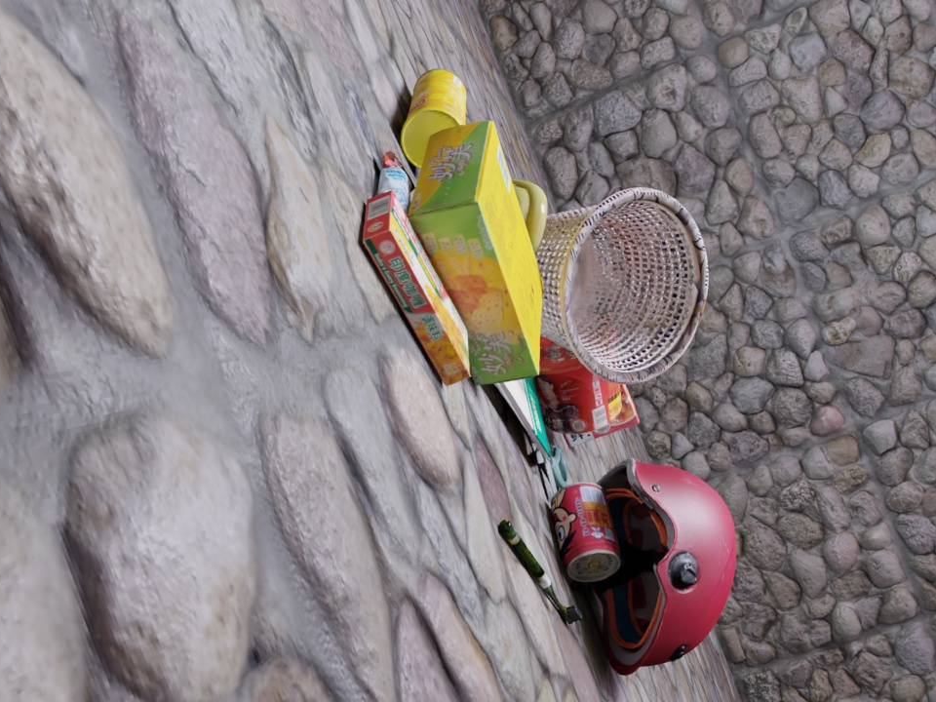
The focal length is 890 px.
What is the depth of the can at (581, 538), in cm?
100.2
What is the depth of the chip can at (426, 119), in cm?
105.8
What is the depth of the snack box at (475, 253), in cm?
87.8
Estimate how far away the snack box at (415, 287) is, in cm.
75.8
